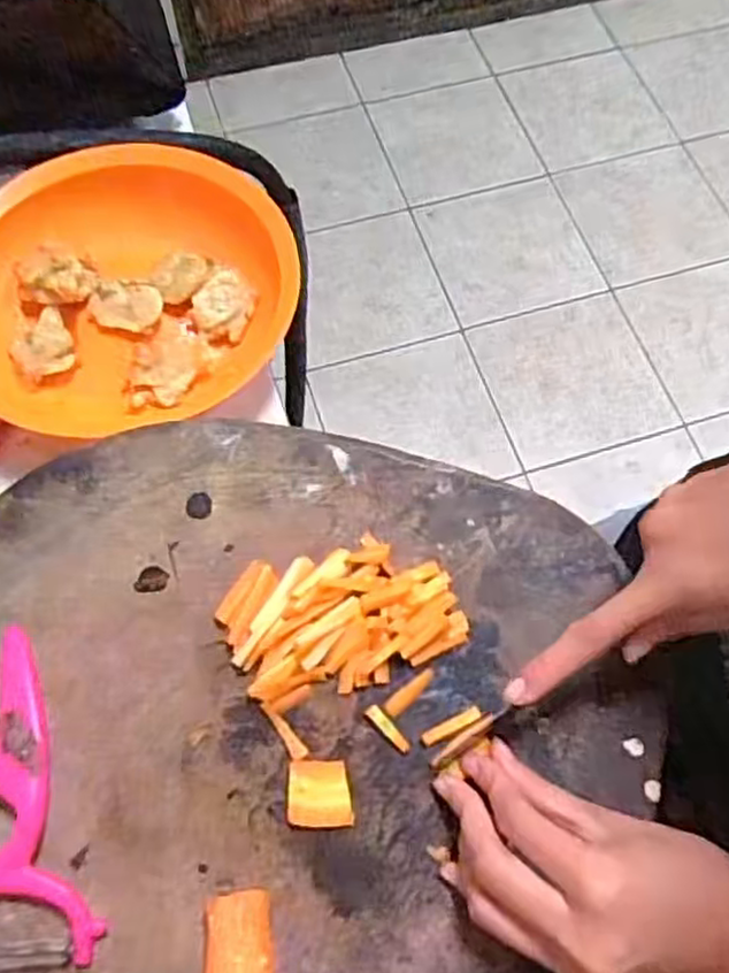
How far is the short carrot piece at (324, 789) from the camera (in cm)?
34.4
